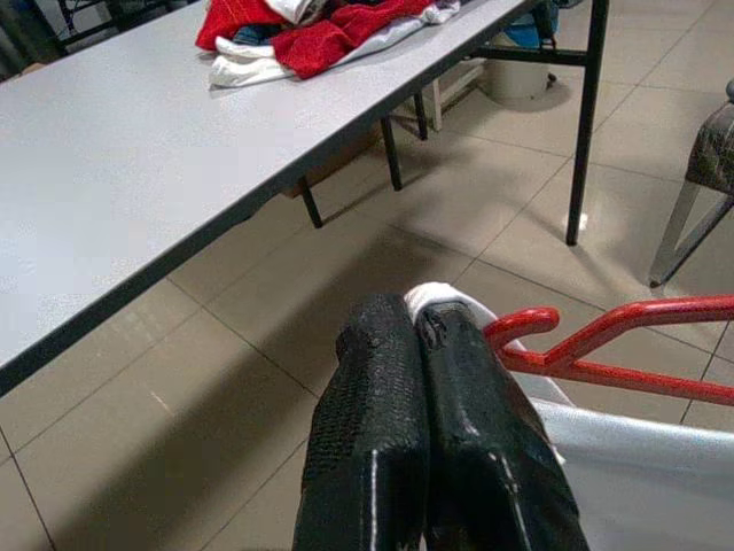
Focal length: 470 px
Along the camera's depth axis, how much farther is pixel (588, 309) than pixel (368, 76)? The range offset of pixel (588, 309) beyond pixel (368, 76) is 61.2 centimeters.
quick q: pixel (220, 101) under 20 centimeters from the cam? Nope
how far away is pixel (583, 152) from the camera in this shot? The distance from the camera to pixel (583, 152) comes out to 103.9 centimeters.
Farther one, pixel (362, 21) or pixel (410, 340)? Out of pixel (362, 21) and pixel (410, 340), the one further from the camera is pixel (362, 21).
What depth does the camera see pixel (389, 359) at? In camera coordinates, pixel (389, 359) has a depth of 6.8 centimeters.
